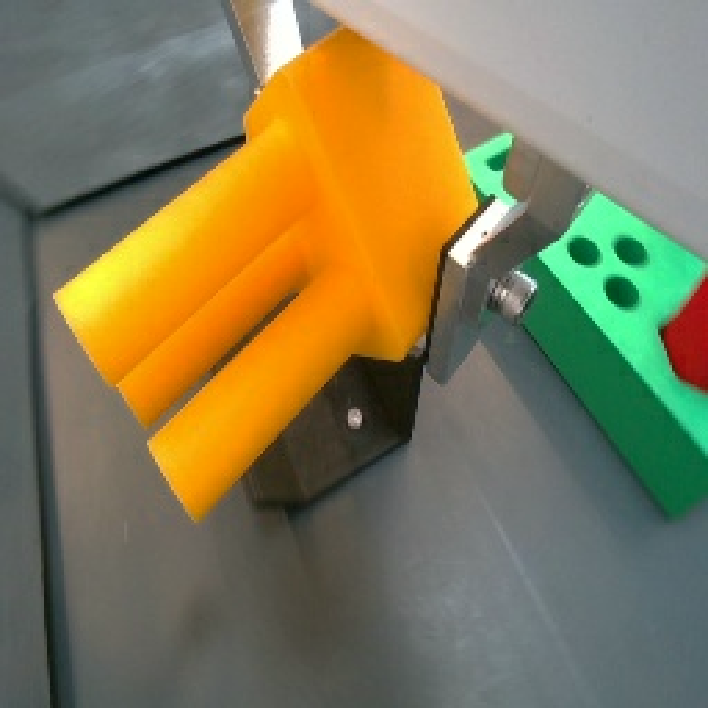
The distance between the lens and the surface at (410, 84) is 12.7 centimetres.
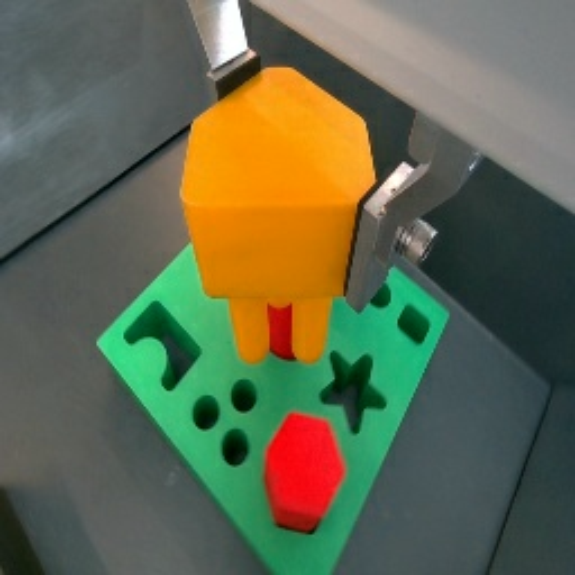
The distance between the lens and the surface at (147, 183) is 44.6 centimetres.
